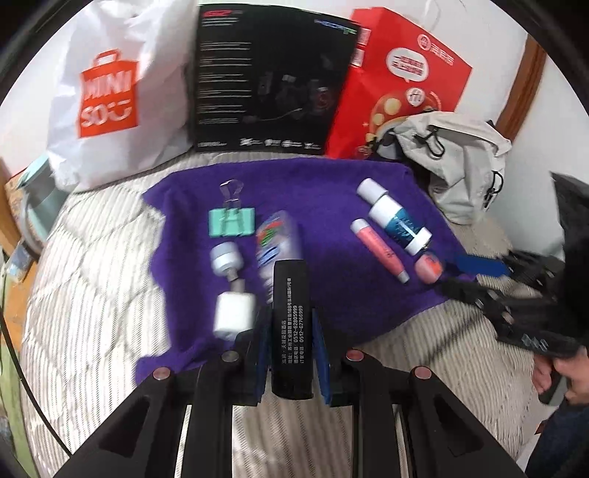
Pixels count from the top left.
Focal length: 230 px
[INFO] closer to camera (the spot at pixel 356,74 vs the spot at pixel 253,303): spot at pixel 253,303
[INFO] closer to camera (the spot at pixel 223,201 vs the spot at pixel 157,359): spot at pixel 157,359
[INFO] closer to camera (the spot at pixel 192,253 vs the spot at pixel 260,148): spot at pixel 192,253
